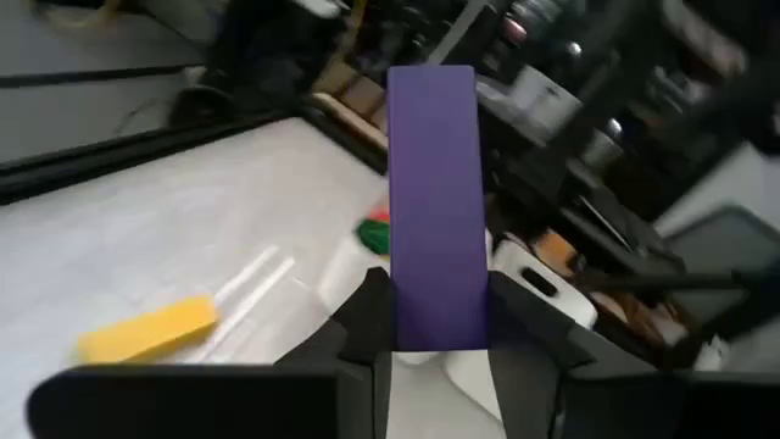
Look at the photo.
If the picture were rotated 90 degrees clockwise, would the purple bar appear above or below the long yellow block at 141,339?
below
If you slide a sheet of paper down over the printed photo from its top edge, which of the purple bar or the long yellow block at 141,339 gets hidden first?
the purple bar
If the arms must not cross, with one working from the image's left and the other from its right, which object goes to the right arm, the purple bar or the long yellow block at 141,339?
the purple bar
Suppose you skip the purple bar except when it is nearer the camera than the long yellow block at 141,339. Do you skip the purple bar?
no
